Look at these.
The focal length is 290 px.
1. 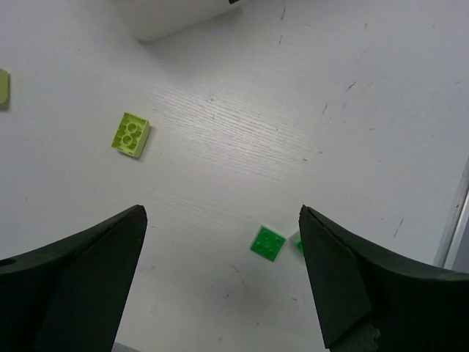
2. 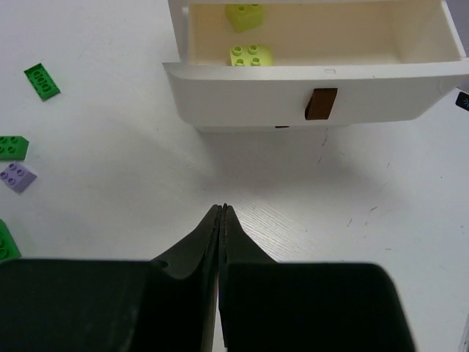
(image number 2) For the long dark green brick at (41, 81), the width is three centimetres.
